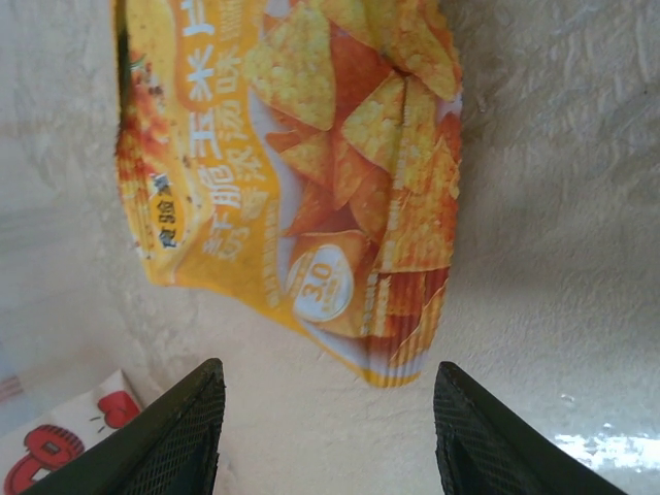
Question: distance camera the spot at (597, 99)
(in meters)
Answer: The spot at (597, 99) sits about 0.082 meters away.

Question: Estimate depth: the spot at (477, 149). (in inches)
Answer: It's about 3.9 inches away.

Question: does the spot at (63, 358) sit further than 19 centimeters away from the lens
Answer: yes

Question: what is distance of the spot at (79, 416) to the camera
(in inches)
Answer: Depth: 10.7 inches.

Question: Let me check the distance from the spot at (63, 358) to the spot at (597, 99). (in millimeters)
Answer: Just about 479 millimeters.

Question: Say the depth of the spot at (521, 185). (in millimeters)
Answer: Depth: 95 millimeters.

